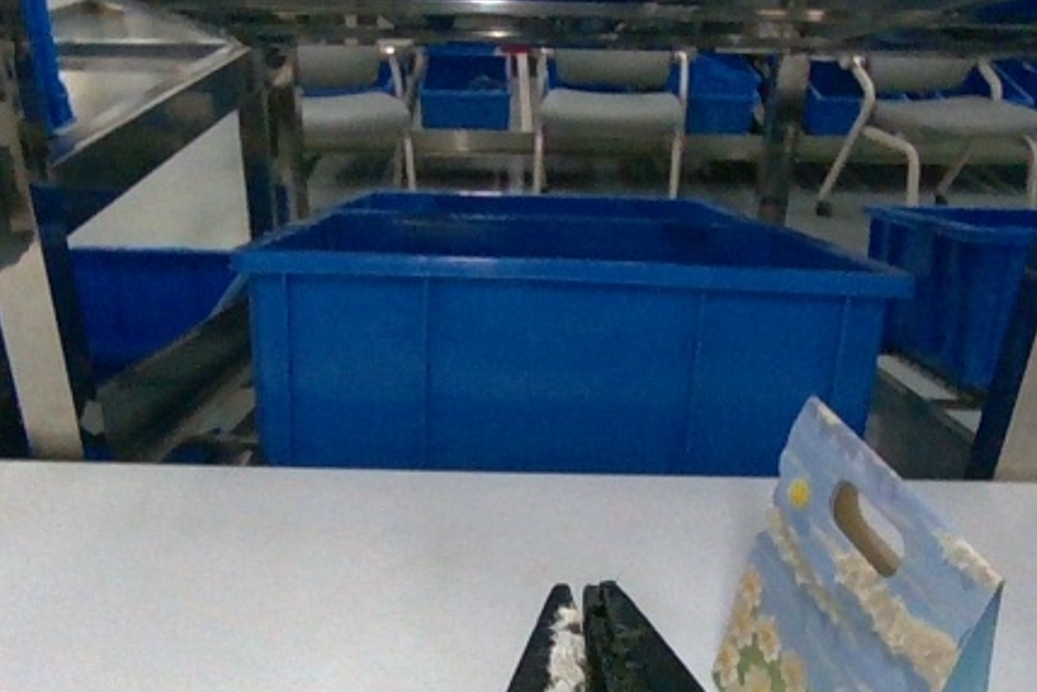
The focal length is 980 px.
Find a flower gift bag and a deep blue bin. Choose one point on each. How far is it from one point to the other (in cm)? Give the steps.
Flower gift bag: pixel (854, 656), depth ≈ 36.7 cm
Deep blue bin: pixel (431, 332), depth ≈ 69.0 cm
Gap in the image plane ≈ 23.2 cm
Depth gap = 69.0 - 36.7 = 32.3 cm
Total distance = √(gap in the image plane² + depth gap²) = √(23.2² + 32.3²) = 39.8 cm
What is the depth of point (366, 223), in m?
1.008
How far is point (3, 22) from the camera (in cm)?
54.5
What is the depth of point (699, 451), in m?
0.714
